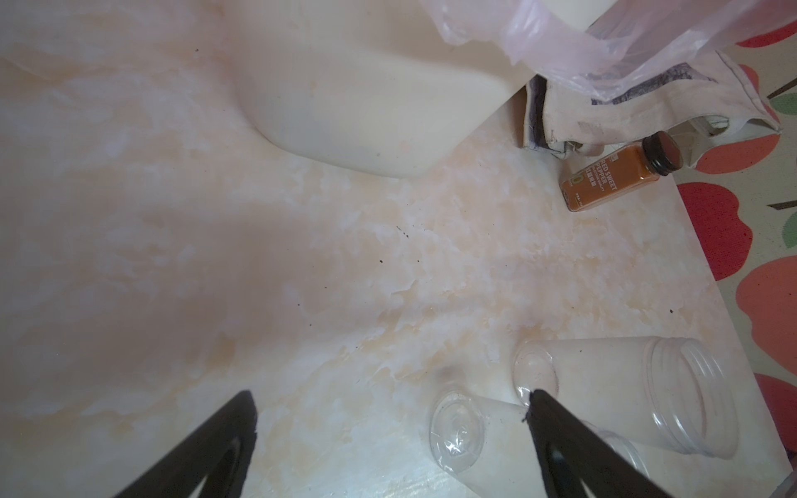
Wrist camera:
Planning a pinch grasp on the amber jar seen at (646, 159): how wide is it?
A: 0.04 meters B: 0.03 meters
A: 0.04 meters
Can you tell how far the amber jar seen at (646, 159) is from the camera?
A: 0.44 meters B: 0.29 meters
B: 0.29 meters
